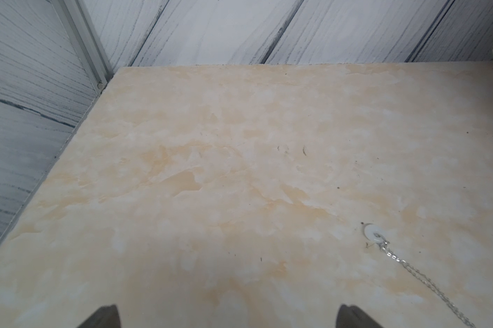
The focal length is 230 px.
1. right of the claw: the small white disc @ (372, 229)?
Yes.
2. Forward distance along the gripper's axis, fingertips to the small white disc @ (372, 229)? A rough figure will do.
Approx. 4 inches.
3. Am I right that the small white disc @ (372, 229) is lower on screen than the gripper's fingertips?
No.
